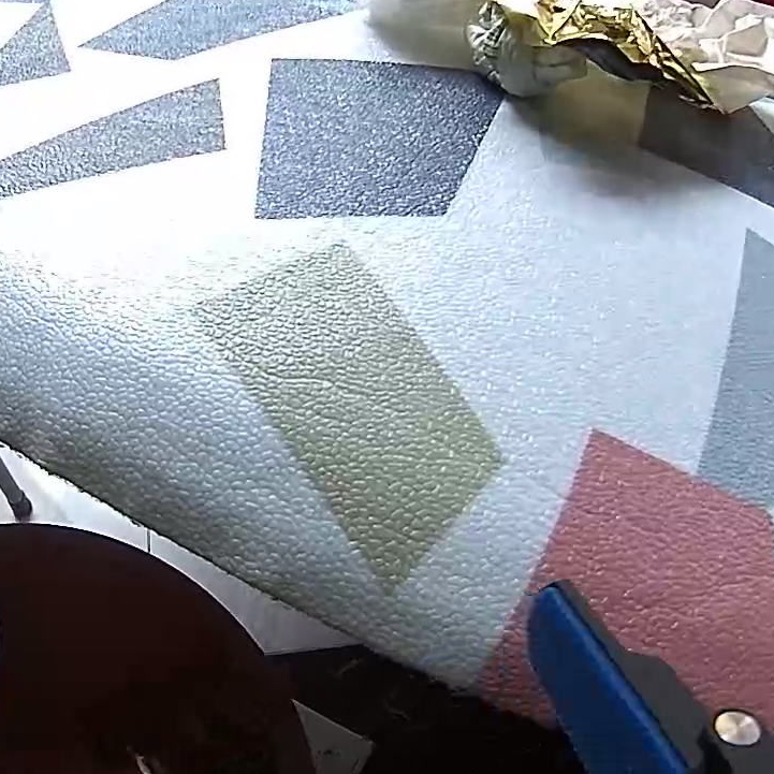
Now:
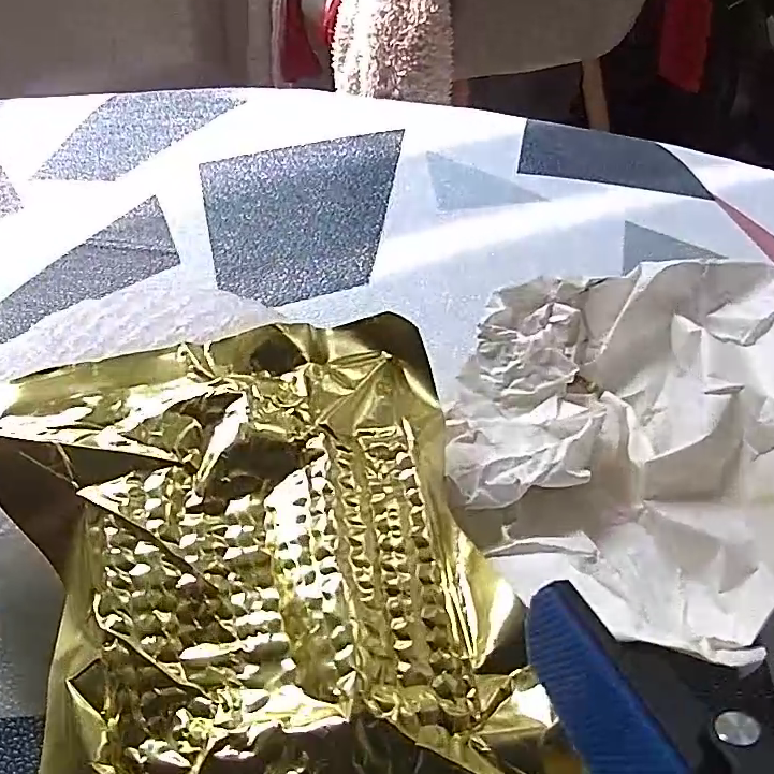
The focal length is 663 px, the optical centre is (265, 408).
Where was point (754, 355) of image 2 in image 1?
[771, 22]
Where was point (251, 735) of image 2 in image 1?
[594, 3]
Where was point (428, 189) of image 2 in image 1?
out of view
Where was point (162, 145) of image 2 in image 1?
out of view
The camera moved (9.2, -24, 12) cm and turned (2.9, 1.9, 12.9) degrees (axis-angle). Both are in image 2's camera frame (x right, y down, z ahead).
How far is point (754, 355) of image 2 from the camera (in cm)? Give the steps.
Match in image 1: (771, 22)
Lens distortion: too large to triangulate
Depth by eye ≈ 13.3 cm
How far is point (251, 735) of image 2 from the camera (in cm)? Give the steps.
Match in image 1: (594, 3)
Lens distortion: too large to triangulate
Depth by eye ≈ 10.5 cm
